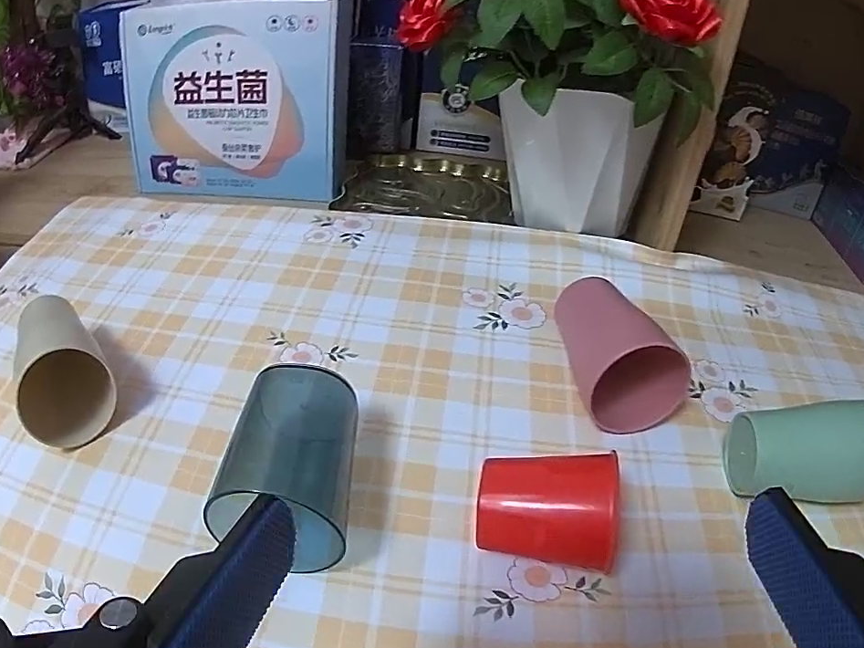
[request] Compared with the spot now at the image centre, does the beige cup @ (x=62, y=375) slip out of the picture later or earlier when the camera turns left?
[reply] later
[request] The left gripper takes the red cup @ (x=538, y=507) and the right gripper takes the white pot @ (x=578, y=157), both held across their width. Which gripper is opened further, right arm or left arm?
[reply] right arm
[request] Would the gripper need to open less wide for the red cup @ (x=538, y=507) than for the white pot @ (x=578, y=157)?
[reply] yes
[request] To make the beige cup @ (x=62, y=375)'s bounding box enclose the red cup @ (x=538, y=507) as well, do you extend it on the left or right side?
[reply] right
